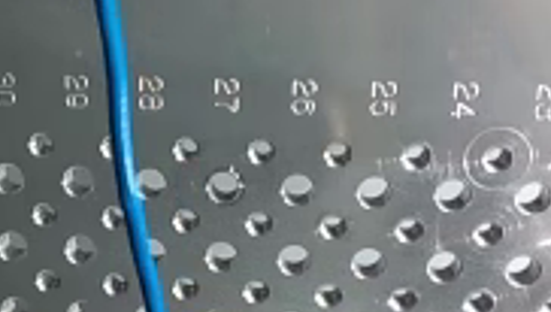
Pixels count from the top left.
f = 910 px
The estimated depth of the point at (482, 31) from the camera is 9.3 in.
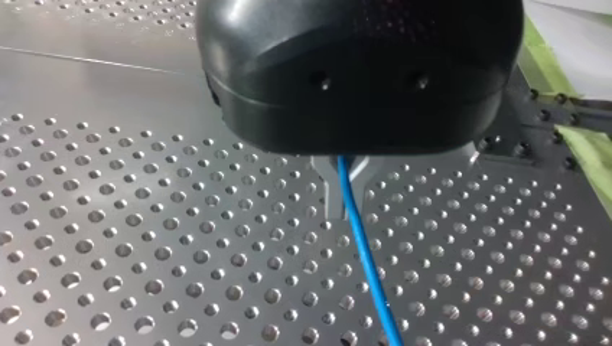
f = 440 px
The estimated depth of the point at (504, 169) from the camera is 13.2 in.
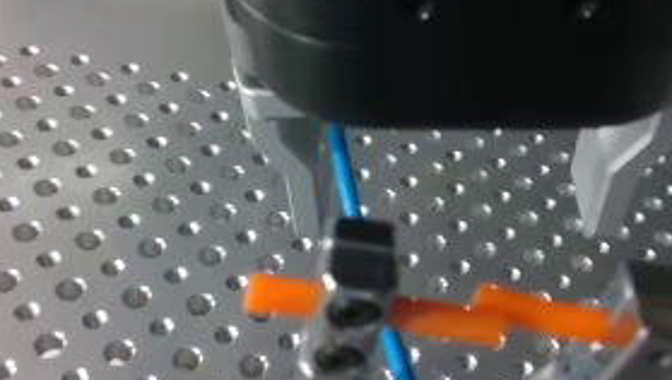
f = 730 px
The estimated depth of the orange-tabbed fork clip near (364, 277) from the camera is 2.2 in.
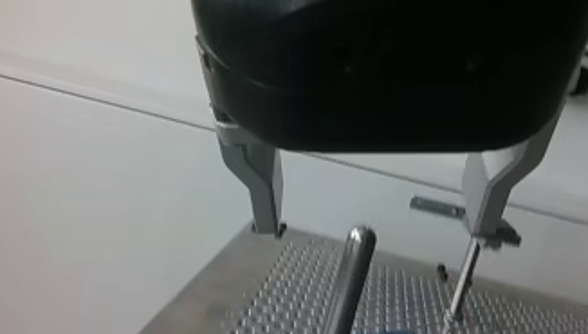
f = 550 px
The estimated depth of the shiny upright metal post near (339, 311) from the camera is 8.7 in.
